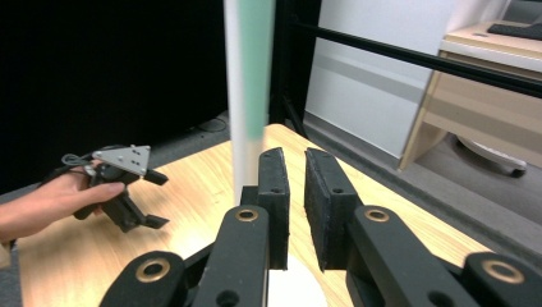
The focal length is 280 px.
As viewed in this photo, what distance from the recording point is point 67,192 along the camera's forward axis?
0.387m

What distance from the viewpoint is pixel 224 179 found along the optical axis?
1.921 feet

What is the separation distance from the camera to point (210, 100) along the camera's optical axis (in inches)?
69.73

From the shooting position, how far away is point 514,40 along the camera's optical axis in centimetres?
117.2

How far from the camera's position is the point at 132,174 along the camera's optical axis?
412mm

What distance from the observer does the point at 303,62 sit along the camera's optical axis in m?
1.821

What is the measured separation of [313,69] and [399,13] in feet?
2.158

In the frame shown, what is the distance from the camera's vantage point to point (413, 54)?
1.051 m

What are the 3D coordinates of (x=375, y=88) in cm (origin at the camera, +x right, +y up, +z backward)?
(59.8, 36.7, -158.3)

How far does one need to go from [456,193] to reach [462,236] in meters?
1.227

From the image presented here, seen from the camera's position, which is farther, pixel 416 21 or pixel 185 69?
pixel 185 69

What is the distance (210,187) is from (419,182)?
1.405 metres

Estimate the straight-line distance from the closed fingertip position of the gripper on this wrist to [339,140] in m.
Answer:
1.866

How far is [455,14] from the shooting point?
119.8 cm

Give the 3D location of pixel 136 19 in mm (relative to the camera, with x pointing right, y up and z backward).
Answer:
(-621, 616, -1275)

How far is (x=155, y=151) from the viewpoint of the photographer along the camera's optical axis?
66.36 inches

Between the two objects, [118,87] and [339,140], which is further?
[339,140]

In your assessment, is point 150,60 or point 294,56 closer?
point 150,60

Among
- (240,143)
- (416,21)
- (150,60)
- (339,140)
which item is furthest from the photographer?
(339,140)

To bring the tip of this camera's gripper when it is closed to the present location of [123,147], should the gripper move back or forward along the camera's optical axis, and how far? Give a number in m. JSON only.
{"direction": "forward", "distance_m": 0.292}

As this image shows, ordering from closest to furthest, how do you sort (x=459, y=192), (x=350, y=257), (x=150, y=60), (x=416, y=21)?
(x=350, y=257) → (x=416, y=21) → (x=150, y=60) → (x=459, y=192)

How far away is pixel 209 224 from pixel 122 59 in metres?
1.175

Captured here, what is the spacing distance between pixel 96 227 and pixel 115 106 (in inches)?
43.77

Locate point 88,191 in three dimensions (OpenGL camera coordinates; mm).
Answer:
(-251, -53, -382)

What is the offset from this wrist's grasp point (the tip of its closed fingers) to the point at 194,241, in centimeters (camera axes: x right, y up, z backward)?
(-13.4, -13.9, -34.7)

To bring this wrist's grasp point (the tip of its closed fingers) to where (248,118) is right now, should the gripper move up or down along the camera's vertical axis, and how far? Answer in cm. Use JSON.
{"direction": "up", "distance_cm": 2.8}

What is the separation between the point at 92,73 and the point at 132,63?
182mm
